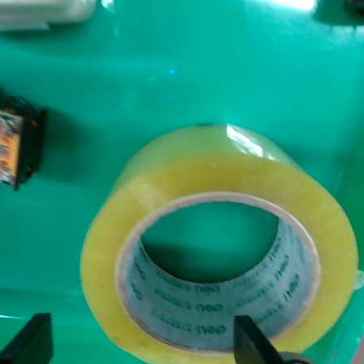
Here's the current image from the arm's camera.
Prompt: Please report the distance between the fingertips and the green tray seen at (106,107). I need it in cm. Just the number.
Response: 10.8

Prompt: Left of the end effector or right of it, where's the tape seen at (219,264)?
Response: right

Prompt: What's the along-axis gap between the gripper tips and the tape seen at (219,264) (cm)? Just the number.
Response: 2.0

